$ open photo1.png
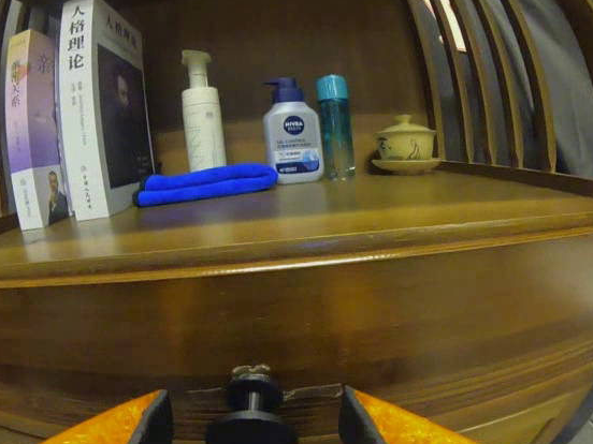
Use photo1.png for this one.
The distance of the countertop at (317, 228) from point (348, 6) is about 48.9 cm.
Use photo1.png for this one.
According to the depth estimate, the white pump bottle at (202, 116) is 37.0 cm from the camera.
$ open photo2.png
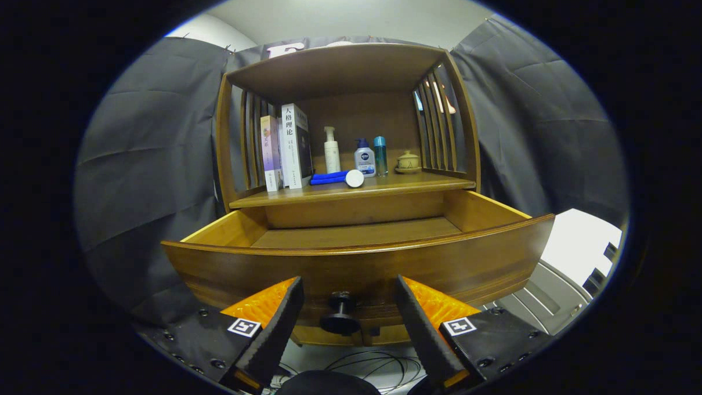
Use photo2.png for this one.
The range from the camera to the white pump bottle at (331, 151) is 57.8 cm.
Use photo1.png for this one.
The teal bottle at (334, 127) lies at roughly 39.4 cm from the camera.
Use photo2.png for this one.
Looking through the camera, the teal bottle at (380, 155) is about 58.2 cm away.
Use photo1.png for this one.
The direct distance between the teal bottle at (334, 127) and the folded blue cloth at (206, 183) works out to 16.9 cm.
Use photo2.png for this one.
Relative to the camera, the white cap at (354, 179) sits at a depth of 38.2 cm.
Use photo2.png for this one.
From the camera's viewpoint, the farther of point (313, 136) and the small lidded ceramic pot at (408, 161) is point (313, 136).
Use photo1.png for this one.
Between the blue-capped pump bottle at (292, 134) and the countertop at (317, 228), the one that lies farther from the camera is the blue-capped pump bottle.
